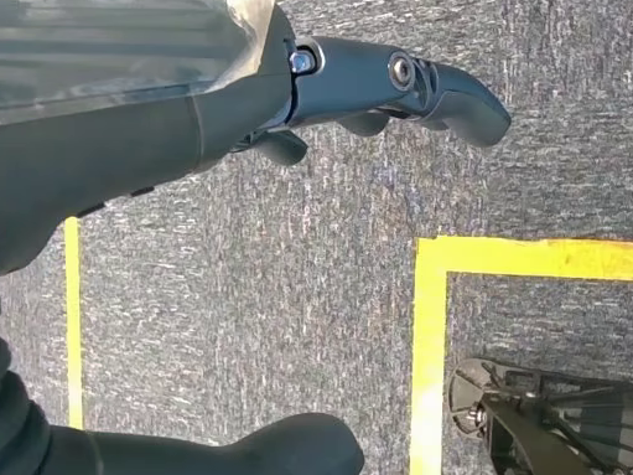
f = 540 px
the spot at pixel (317, 378) depth (from camera) (centimetres) ... 66
true distance the spot at pixel (582, 350) to the spot at pixel (317, 378) (centimetres) ... 31
distance the spot at pixel (330, 155) to the spot at pixel (292, 227) (centimetres) ... 10
the spot at pixel (613, 371) range from camera (centimetres) ... 48
Euclidean the spot at pixel (613, 371)–the spot at pixel (271, 385) (centimetres) ... 41
